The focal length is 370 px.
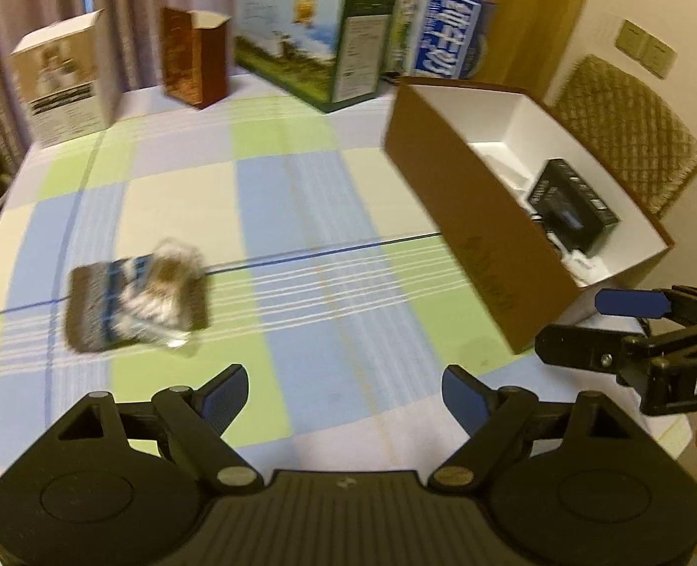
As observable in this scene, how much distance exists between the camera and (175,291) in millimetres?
288

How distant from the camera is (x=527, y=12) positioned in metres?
0.63

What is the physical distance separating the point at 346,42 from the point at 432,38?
0.605 ft

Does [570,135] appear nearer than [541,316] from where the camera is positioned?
No

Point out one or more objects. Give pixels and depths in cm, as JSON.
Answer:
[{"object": "brown box", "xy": [460, 213], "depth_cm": 37.5}, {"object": "crinkly snack packet", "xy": [137, 304], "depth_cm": 27.6}, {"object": "checked tablecloth", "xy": [336, 203], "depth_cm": 42.6}]

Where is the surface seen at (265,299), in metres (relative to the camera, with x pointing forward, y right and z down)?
(0.339, -0.077, 0.015)

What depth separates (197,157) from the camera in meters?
0.44

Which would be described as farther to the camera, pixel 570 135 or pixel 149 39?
pixel 149 39

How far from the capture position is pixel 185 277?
0.30 meters

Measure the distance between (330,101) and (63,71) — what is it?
416 mm

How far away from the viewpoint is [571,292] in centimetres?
25.5

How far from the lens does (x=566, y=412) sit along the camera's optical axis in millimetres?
82

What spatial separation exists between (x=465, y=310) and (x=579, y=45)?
2.977 ft

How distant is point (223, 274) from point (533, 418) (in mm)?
316

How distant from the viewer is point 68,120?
0.41 meters

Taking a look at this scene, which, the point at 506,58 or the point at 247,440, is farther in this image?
the point at 506,58

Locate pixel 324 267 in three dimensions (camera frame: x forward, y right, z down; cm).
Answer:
(37.0, -2.4, -1.5)

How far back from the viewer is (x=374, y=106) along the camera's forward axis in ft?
1.90
